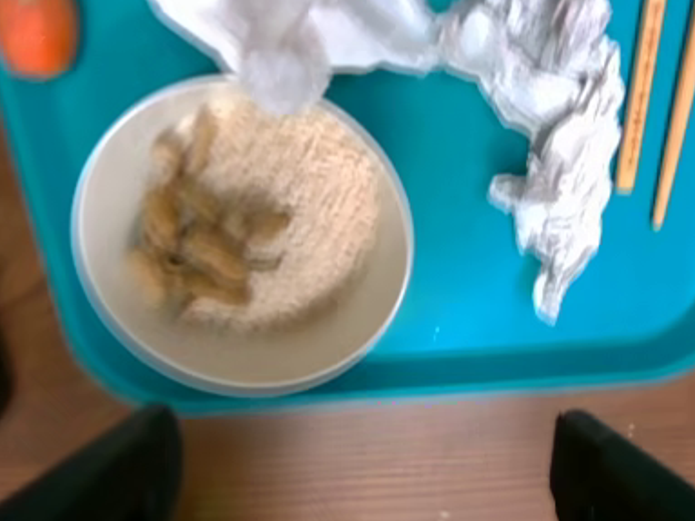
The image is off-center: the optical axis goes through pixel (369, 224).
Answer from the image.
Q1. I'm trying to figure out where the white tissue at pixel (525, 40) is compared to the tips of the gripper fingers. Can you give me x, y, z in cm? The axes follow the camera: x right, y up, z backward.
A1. 5.7, 10.0, -11.7

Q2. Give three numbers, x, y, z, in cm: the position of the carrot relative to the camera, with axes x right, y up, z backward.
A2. -11.4, 6.9, -19.9

